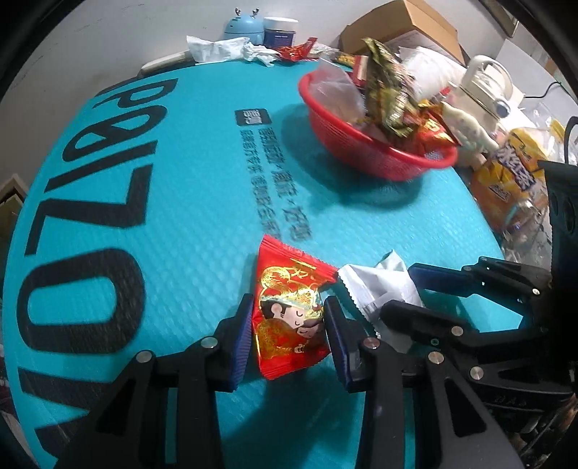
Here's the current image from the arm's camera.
**Which way does the red snack packet at (288, 311) have to go in the picture to reach the red basket at (350, 145)? Up or down?**
up

**Imagine the robot picked up the red basket at (350, 145) and placed it at the red snack packet at (288, 311). Would it have moved the object closer to the camera or farther from the camera?**
closer

**Is the width of the red snack packet at (288, 311) too great for fingers that open to 7 centimeters? (yes/no)**
no

